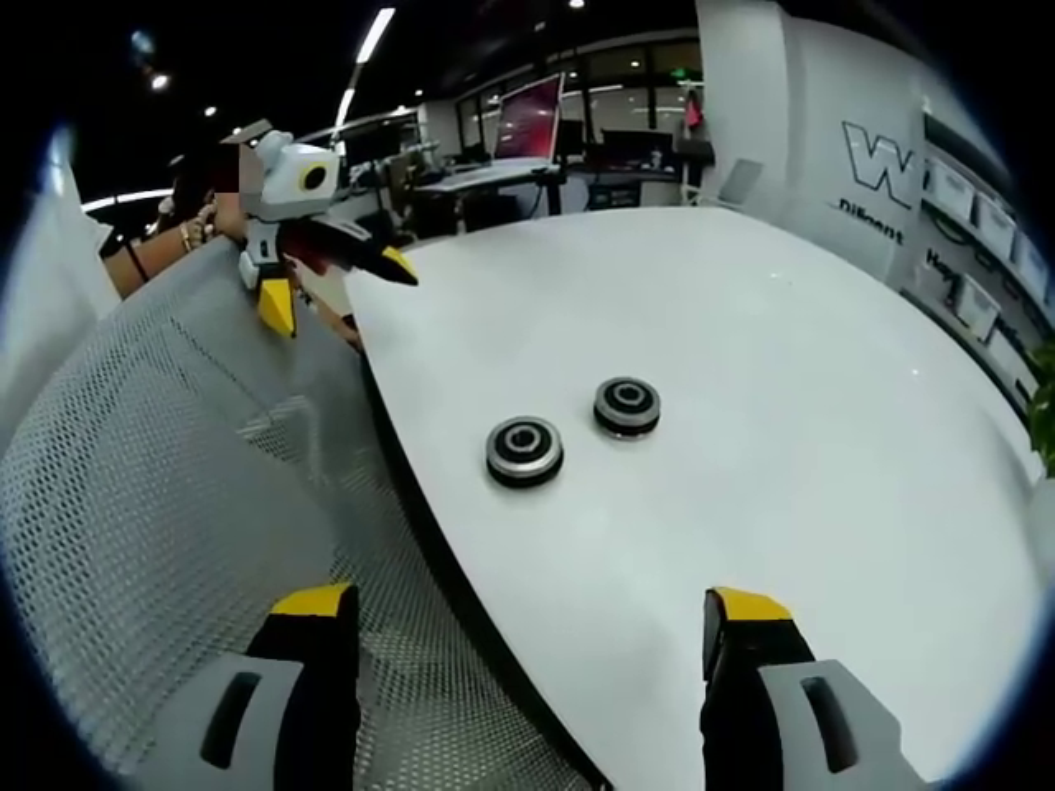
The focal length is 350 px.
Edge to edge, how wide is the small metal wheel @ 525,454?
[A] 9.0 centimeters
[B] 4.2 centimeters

B

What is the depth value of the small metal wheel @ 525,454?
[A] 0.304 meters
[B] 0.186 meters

B

